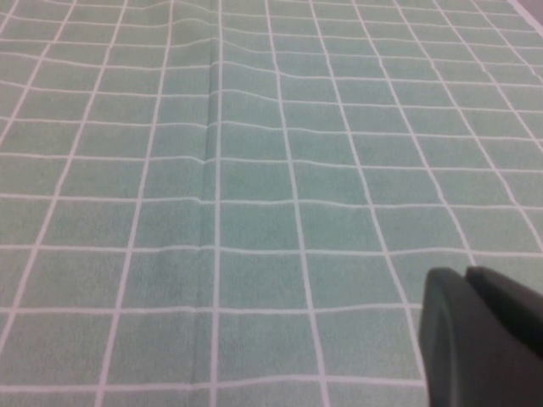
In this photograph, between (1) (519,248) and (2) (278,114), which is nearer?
(1) (519,248)

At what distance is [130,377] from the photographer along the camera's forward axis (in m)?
0.21

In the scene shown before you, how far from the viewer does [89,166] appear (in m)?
0.31

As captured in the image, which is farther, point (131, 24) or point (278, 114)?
point (131, 24)

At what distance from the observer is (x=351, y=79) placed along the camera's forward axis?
1.327ft

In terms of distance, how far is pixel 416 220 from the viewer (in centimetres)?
28.9

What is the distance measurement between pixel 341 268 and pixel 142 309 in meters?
0.10

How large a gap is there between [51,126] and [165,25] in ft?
0.56

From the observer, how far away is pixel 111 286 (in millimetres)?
241

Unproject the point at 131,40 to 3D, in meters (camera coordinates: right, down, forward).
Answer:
(-0.110, -0.141, 0.429)

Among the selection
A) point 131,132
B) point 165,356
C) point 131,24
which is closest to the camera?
point 165,356

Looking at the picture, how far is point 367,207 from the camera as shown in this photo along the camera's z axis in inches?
11.59

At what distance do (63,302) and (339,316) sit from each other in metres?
0.13

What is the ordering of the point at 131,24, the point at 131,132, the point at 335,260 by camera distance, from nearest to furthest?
the point at 335,260 < the point at 131,132 < the point at 131,24

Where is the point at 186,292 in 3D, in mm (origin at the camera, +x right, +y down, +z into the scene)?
(-37, 39, 241)

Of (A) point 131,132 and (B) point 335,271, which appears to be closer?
(B) point 335,271

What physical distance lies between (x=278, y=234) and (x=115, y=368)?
0.11m

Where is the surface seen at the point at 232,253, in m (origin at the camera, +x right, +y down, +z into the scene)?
(-0.016, 0.022, 0.261)

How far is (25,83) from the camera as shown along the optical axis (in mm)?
368

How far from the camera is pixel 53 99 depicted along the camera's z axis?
1.167 feet

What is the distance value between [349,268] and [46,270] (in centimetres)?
14.7

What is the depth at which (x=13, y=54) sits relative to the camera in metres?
0.40

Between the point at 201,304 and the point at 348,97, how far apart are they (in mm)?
215
